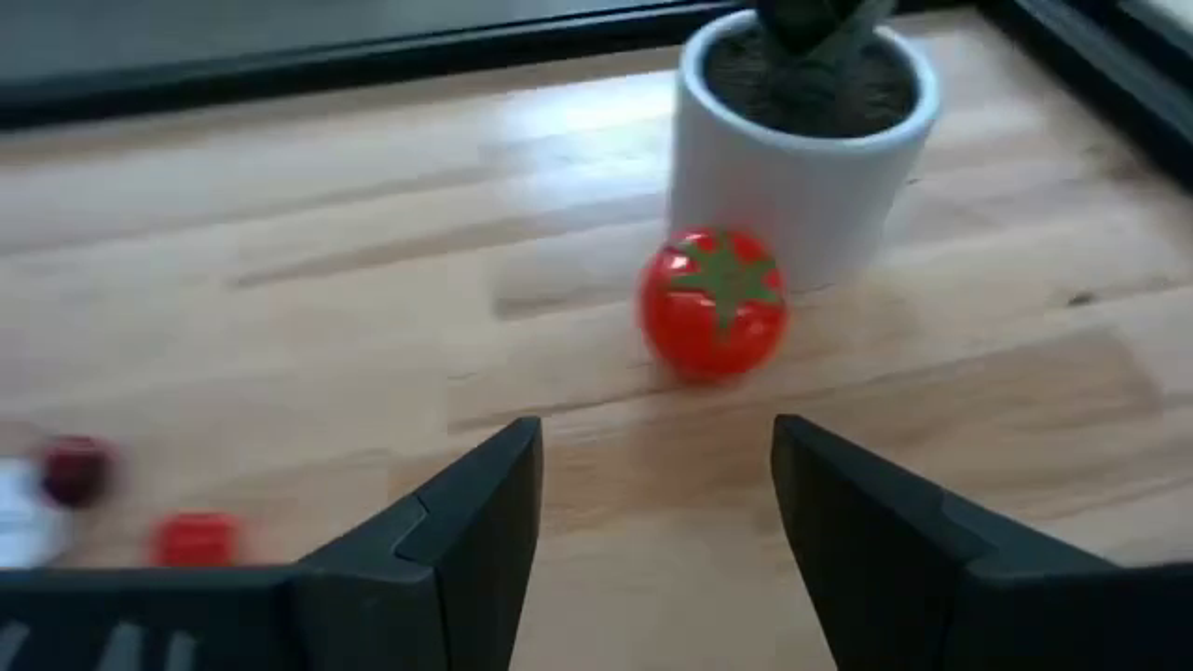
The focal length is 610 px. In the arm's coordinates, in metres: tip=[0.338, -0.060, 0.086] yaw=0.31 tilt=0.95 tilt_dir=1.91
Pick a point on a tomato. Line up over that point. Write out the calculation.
Tomato: at (713, 302)
Spot straight below the gripper: (654, 570)
Offset right in the picture ≈ 0.021 m
Offset up in the picture ≈ 0.074 m
Picture right, in the arm's axes = (cos(yaw), sin(yaw)) = (cos(0.31), sin(0.31)) = (0.952, 0.305)
Picture up, in the arm's axes = (-sin(yaw), cos(yaw)) = (-0.305, 0.952)
Move = offset right × picture right + offset up × picture up = 0.021 × (0.952, 0.305) + 0.074 × (-0.305, 0.952) = (-0.003, 0.077) m
Goal = tip + move = (0.338, -0.060) + (-0.003, 0.077) = (0.335, 0.017) m
Length of the move = √((-0.003)² + 0.077²) = 0.077 m
Lined up before moving (within 0.02 m)? 0.077 ≥ 0.02, so no
